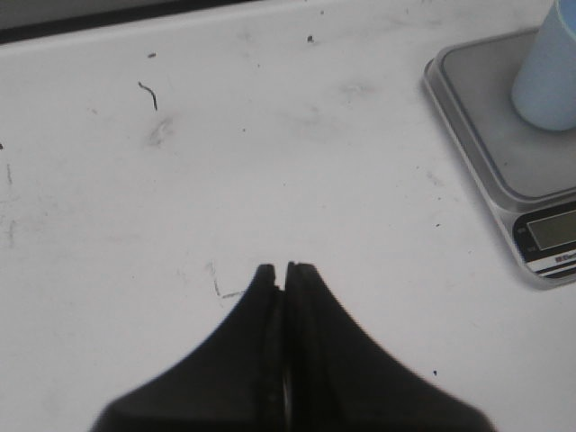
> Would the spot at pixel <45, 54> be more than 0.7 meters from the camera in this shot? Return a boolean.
false
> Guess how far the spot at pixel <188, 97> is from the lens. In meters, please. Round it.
0.39 meters
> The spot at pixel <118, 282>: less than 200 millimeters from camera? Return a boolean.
false
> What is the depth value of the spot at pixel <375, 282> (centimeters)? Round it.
32 centimeters
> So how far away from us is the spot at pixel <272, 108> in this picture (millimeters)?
384 millimeters
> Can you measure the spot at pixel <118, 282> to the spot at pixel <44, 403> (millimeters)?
83 millimeters
